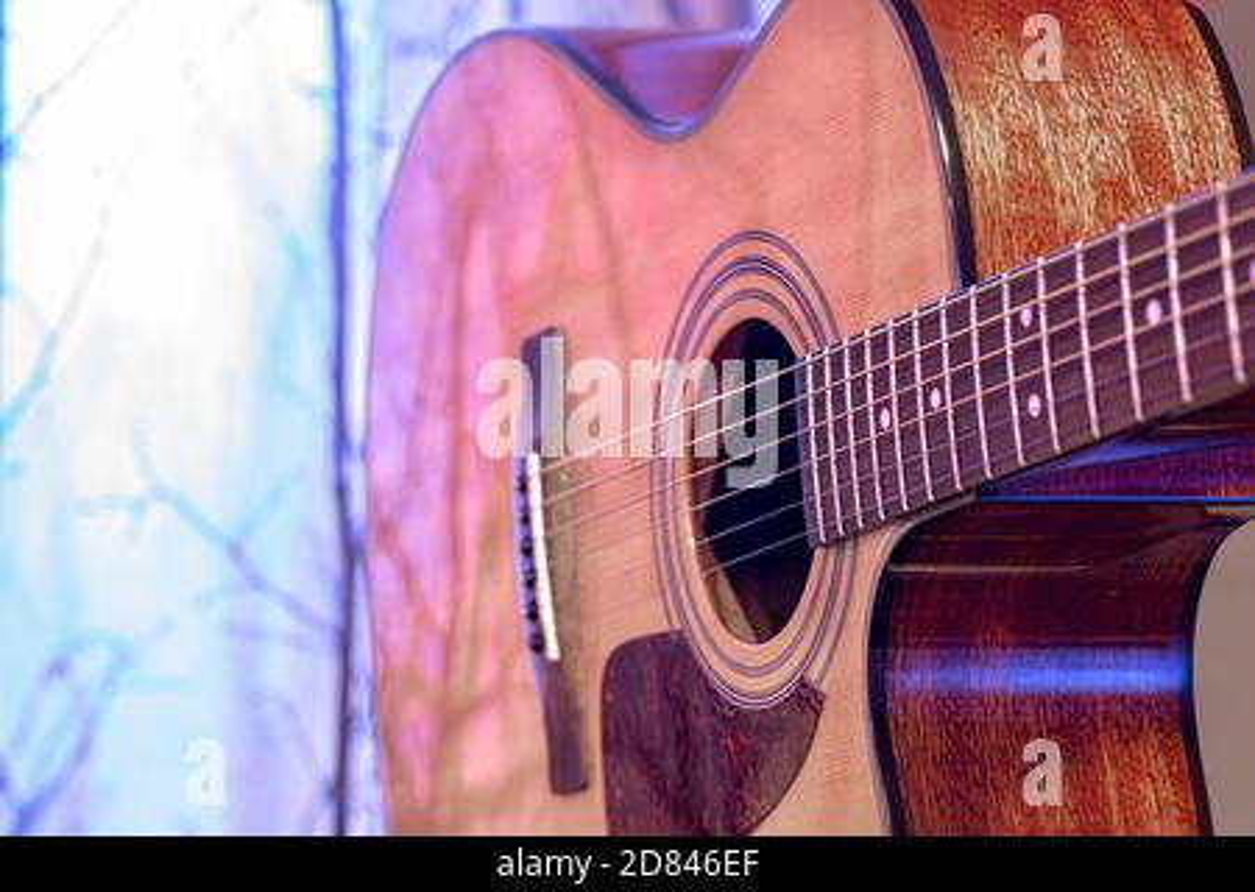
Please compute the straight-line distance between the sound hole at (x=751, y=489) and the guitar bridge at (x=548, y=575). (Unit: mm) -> About 131 mm.
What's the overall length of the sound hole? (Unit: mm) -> About 104 mm.
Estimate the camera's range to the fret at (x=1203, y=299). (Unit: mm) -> About 749 mm.
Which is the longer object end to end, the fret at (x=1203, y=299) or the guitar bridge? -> The guitar bridge.
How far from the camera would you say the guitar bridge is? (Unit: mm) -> About 1073 mm.
